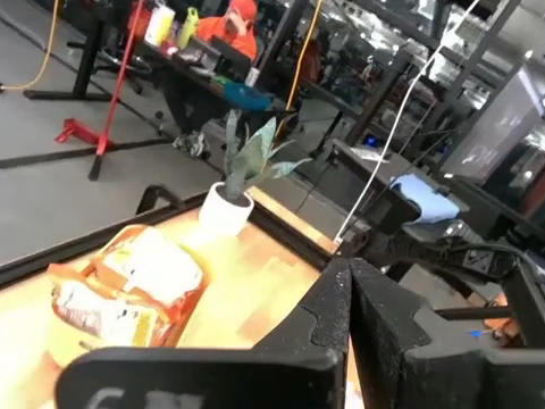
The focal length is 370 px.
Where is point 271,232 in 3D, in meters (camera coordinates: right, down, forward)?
(0.001, 0.065, 0.865)

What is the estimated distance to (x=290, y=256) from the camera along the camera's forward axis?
83.2cm

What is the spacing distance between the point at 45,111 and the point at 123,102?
2.463 ft

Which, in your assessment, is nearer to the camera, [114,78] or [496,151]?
[496,151]

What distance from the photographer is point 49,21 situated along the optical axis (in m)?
3.792

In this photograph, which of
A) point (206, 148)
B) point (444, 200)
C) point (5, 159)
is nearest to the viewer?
point (444, 200)

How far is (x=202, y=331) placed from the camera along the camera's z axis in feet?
1.797

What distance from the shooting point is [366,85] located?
338.6cm

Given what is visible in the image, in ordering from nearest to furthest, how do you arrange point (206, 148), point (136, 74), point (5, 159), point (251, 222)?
point (251, 222) → point (5, 159) → point (206, 148) → point (136, 74)

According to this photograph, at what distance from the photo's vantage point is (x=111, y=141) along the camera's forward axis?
2.558m

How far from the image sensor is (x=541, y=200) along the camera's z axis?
9.897 ft

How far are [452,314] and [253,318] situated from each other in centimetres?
42.9

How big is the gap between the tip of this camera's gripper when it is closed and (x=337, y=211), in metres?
3.425

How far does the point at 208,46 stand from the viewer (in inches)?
88.62

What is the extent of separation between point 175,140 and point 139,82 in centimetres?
102.8

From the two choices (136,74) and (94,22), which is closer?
(94,22)

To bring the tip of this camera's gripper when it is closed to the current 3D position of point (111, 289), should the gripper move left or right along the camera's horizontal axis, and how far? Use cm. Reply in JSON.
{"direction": "left", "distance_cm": 18.3}

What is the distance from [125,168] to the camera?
2.395 metres

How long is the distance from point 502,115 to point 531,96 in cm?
13.6

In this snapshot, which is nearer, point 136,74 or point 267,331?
point 267,331

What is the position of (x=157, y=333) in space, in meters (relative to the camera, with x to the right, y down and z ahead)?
(-0.113, 0.129, 0.377)

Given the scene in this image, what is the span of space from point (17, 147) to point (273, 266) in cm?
190.0

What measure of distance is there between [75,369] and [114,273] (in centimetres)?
40.8

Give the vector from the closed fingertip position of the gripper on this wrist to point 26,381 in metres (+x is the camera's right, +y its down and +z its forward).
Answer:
(-0.269, 0.159, 0.288)

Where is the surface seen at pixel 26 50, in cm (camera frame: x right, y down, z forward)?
(-189.2, -119.2, 305.3)

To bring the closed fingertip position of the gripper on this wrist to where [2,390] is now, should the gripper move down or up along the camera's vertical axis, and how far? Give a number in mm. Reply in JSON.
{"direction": "down", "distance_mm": 160}

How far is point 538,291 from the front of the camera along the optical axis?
40.2 centimetres
